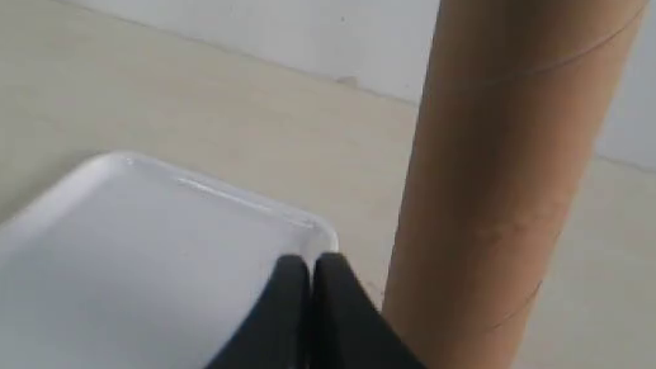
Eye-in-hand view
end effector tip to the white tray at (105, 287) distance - 0.280 metres
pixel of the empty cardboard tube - (523, 108)
